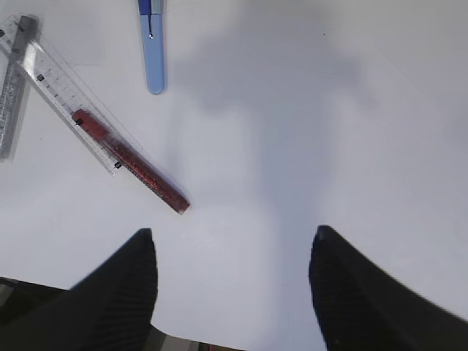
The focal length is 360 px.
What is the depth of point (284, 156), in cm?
33.1
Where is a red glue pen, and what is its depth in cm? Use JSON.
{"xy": [132, 161], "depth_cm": 32.1}
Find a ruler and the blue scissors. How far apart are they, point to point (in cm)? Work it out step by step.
Ruler: pixel (59, 88), depth: about 32.3 cm
Blue scissors: pixel (152, 44), depth: about 31.8 cm
Offset in the image plane: about 9.2 cm
Depth offset = 32.3 - 31.8 = 0.5 cm
Distance = sqrt(offset in the image plane^2 + depth offset^2) = sqrt(9.2^2 + 0.5^2) = 9.2 cm
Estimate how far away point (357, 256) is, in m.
0.096
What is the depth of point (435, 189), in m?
0.332
